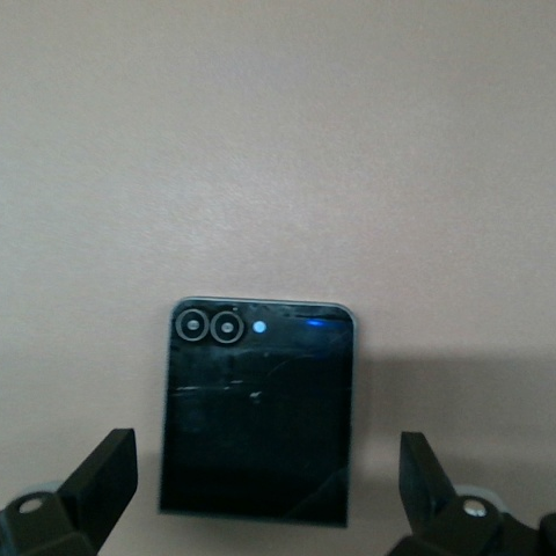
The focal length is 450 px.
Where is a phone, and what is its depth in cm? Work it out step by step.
Location: (256, 437)
Edge pixels: (253, 517), (264, 300)
Apparent size = sqrt((264 - 253)**2 + (517 - 300)**2) = 217 px
Actual size ~ 8.3 cm
Depth = focal length * actual size / apparent size = 450 * 8.3 / 217 = 17.2 cm
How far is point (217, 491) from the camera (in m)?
0.170
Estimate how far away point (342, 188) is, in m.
0.185
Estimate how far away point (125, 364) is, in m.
0.187
